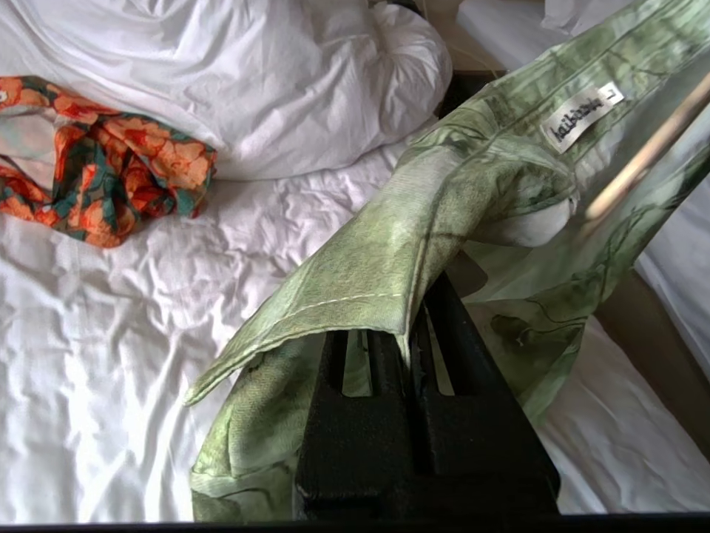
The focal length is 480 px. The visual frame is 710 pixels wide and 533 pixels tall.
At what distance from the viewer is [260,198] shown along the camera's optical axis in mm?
862

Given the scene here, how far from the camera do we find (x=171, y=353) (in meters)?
0.625

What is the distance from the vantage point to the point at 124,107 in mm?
787

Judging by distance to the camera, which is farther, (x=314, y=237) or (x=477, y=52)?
(x=477, y=52)

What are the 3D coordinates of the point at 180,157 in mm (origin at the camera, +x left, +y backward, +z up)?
(279, -754, 174)

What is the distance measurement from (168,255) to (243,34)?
1.240 feet

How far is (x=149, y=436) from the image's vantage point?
21.61 inches

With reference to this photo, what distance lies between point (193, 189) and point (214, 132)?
11.8 cm

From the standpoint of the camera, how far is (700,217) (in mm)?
1139

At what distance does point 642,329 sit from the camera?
131.4 centimetres

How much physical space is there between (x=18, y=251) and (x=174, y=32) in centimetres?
41.1

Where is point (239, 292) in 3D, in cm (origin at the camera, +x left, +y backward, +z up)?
(17.5, -71.7, -3.9)

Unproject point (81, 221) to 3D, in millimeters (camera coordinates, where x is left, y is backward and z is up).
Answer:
(410, -700, 67)

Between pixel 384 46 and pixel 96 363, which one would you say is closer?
pixel 96 363

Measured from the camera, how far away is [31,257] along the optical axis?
676 millimetres

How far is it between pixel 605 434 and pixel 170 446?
0.576m

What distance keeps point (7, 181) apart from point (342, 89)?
572 mm

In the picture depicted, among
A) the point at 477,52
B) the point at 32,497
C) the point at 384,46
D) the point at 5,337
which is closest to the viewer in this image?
the point at 32,497

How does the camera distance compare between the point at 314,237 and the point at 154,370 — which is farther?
the point at 314,237

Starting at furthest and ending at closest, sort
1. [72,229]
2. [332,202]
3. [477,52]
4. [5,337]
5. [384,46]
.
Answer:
[477,52] > [384,46] > [332,202] > [72,229] > [5,337]

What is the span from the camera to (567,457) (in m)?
0.629

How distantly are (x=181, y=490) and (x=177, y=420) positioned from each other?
0.083 metres

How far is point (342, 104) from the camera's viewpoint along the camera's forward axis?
884 mm
